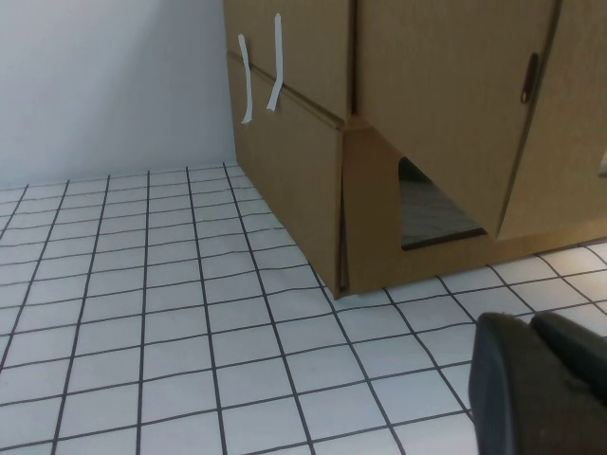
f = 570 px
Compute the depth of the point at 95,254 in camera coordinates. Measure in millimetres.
540 mm
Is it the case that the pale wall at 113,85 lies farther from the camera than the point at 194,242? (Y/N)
Y
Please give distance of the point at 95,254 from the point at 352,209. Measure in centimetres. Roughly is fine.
26 cm
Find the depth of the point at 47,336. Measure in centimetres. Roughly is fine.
43 cm
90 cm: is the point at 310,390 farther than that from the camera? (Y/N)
N
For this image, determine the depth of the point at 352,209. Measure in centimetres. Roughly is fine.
42 cm
